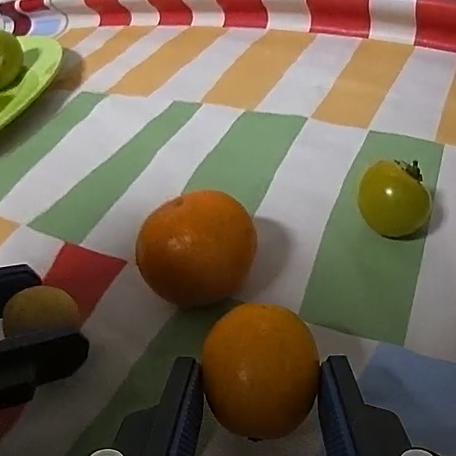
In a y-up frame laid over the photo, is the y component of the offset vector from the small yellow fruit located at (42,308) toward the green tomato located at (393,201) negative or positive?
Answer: positive
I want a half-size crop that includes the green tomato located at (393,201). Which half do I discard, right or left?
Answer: left
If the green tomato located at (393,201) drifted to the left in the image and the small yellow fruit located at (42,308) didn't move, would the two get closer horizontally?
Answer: yes
